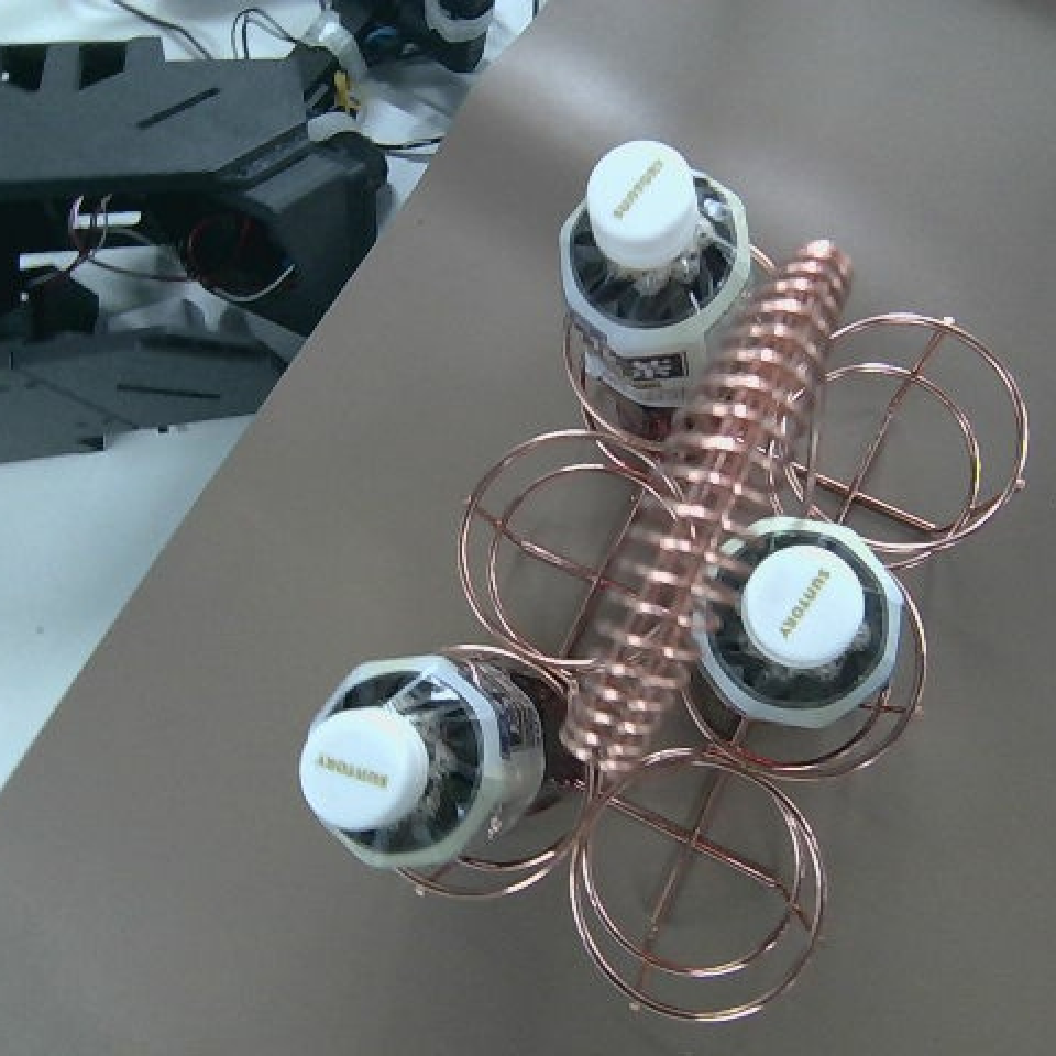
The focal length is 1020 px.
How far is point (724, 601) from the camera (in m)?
0.279
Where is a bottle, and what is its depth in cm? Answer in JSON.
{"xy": [799, 654], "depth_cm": 25.9}
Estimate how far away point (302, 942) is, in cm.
46.8
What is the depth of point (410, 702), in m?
0.290
